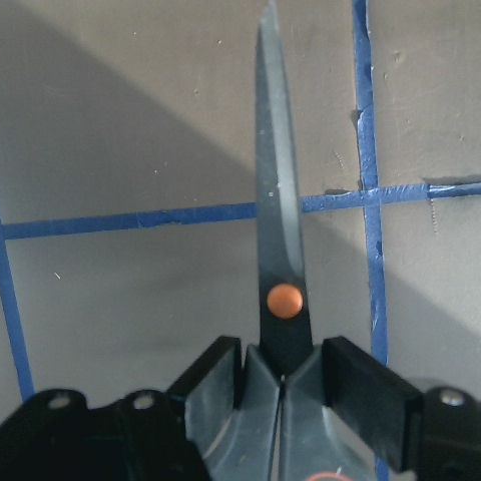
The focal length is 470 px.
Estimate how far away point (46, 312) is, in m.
0.307
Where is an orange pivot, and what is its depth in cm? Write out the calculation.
Position in the image: (284, 298)
Endpoints: (272, 288), (297, 313)
Apparent size = sqrt((297 - 272)^2 + (313 - 288)^2) = 35 px
Physical size: about 1.0 cm
Distance = focal length * physical size / apparent size = 470 * 1.0 / 35 = 13.4 cm
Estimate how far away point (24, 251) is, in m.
0.299
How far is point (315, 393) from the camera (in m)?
0.136
